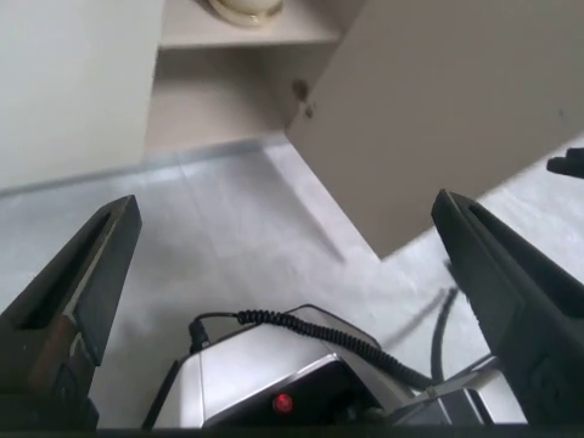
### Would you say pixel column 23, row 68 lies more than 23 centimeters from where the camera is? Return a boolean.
True

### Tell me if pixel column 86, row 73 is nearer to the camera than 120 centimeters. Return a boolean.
True

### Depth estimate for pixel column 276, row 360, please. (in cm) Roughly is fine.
The range from the camera to pixel column 276, row 360 is 57 centimeters.

